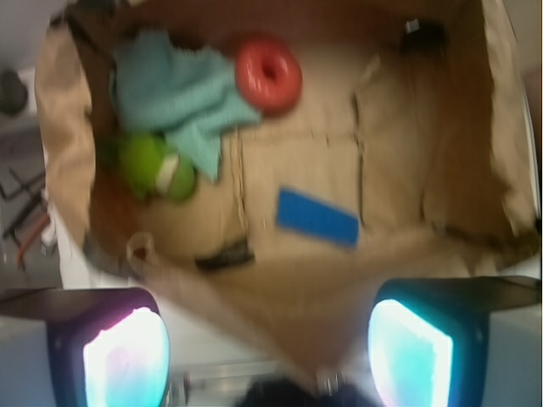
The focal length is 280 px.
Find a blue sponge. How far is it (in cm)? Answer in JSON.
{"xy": [317, 218], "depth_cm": 23.5}
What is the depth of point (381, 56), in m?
0.230
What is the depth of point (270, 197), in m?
0.255
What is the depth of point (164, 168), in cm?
22.4
